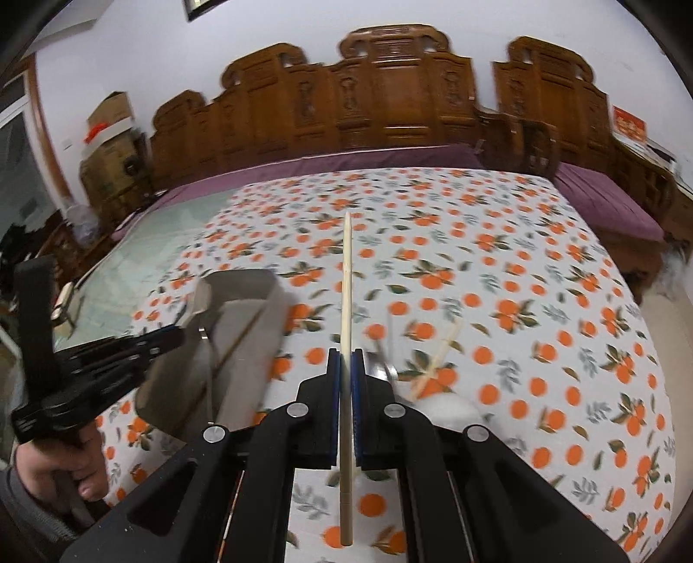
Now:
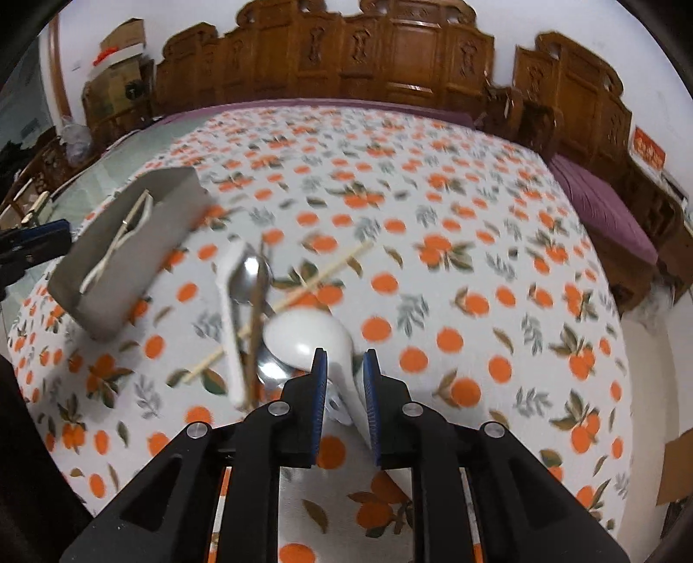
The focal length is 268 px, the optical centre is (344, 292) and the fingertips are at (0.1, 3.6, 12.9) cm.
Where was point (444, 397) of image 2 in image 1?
[544, 428]
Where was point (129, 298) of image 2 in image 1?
[249, 412]
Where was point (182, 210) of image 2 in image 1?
[276, 318]
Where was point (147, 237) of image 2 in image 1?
[256, 354]
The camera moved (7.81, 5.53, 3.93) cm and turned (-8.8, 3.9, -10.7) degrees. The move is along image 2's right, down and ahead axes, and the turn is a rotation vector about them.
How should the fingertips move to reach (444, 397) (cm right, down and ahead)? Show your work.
Match in image 1: (544, 428)
Lens distortion: too large to triangulate
Estimated depth: about 15.7 cm
Right of the camera: about 6.5 cm
Down from the camera: about 6.9 cm
Offset = (right, down, depth) - fingertips = (6.5, 6.9, 15.7) - (0.1, 3.6, 12.9) = (6.4, 3.3, 2.8) cm
Is that point where the fingertips would close? no
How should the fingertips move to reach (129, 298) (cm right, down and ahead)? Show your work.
Match in image 1: (249, 412)
Lens distortion: too large to triangulate
Estimated depth: about 18.8 cm
Right of the camera: about -19.9 cm
Down from the camera: about 0.6 cm
Offset = (right, down, depth) - fingertips = (-19.9, 0.6, 18.8) - (0.1, 3.6, 12.9) = (-20.0, -3.0, 5.9) cm
Is that point where the fingertips would close? no
